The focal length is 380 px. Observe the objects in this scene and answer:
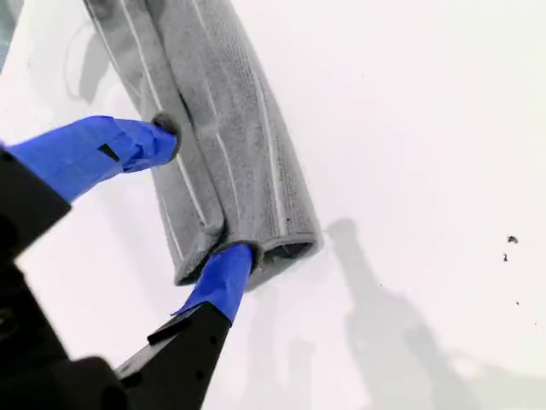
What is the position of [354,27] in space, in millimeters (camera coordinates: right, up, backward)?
(45, 101, -222)

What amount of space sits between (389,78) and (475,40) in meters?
0.04

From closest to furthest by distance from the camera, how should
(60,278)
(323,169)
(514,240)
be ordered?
(514,240)
(323,169)
(60,278)

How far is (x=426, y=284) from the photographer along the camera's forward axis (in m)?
0.20

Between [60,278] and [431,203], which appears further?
[60,278]

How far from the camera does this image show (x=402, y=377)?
0.21 m

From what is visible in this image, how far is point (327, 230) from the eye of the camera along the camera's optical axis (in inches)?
9.50

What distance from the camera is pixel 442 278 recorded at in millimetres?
199

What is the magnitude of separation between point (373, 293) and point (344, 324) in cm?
2.8

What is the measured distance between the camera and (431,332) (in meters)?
0.20

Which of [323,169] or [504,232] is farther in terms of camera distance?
[323,169]

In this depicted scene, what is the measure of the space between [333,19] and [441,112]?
0.283ft

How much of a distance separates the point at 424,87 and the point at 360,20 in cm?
5.6

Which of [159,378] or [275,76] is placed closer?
[159,378]

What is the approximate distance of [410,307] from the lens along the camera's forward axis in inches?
8.20

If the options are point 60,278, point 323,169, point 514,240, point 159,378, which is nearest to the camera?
point 159,378

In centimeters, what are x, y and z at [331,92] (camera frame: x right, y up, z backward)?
(3.3, 6.8, -23.4)

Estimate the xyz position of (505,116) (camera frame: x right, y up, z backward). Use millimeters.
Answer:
(107, 41, -181)

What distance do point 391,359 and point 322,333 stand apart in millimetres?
45

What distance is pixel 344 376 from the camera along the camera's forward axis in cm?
23.2

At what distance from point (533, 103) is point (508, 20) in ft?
0.13

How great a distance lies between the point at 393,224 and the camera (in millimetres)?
215

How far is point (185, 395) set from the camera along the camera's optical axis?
0.269 feet
